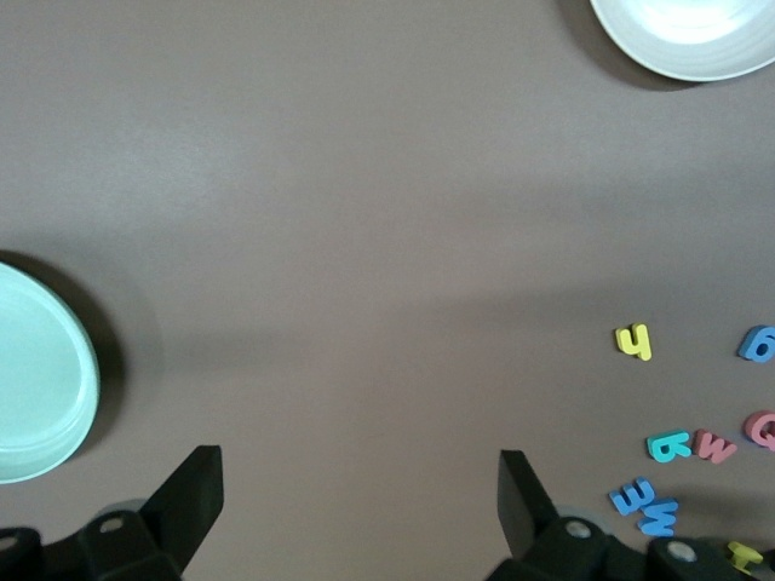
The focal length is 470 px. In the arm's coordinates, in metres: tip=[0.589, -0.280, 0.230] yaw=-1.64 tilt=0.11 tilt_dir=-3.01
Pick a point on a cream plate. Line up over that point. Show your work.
Cream plate: pixel (690, 29)
Spot straight below the gripper: (372, 313)
Gap right in the picture ≈ 0.241 m
Gap up in the picture ≈ 0.215 m
Picture right, in the arm's axes = (cos(yaw), sin(yaw)) = (cos(-1.64), sin(-1.64)) = (-0.069, -0.998)
Picture up, in the arm's axes = (-sin(yaw), cos(yaw)) = (0.998, -0.069)
Move = gap right × picture right + gap up × picture up = 0.241 × (-0.069, -0.998) + 0.215 × (0.998, -0.069) = (0.198, -0.255) m
Target = tip + move = (0.589, -0.280) + (0.198, -0.255) = (0.787, -0.535) m
Distance to move = √(0.198² + (-0.255)²) = 0.323 m
Lined up already (within 0.02 m)? 0.323 ≥ 0.02, so no
